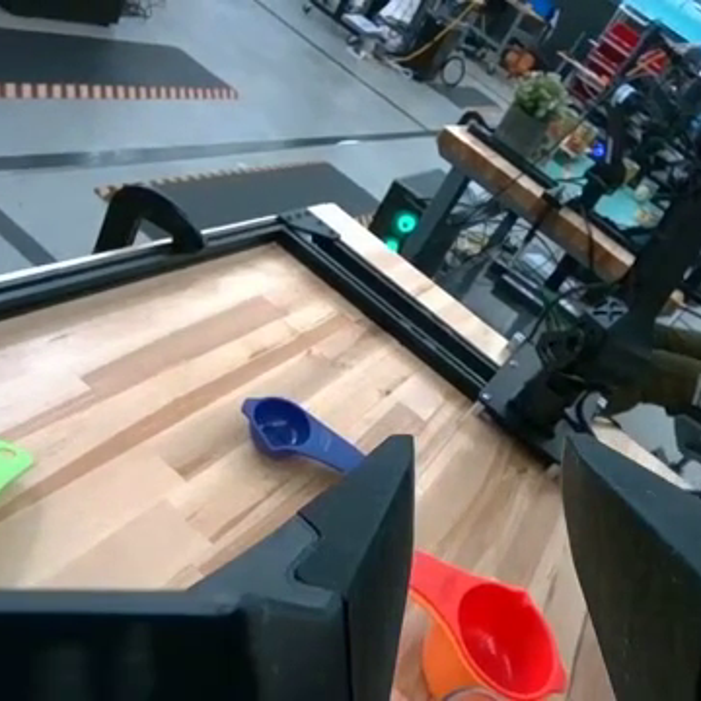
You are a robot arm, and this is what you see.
**Copying the photo's arrangement of the red measuring cup near <487, 649> and the blue measuring cup near <289, 435> onto a shelf, which side would the blue measuring cup near <289, 435> occupy, left or right?**
left

**Which would a vertical shutter slit moving right-to-left across the frame expose first, the blue measuring cup near <289, 435> or the red measuring cup near <487, 649>?**
the red measuring cup

